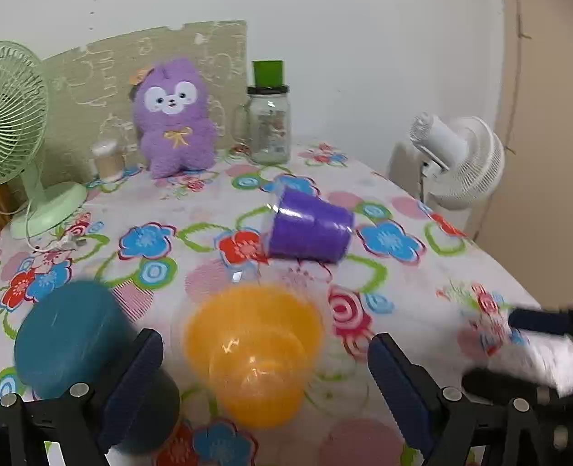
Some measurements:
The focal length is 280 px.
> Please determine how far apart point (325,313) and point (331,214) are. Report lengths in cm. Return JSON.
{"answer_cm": 8.8}
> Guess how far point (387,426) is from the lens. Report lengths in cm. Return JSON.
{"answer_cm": 14.2}
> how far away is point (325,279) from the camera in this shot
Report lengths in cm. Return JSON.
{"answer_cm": 25.5}
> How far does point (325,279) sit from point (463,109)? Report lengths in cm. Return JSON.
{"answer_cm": 96.6}
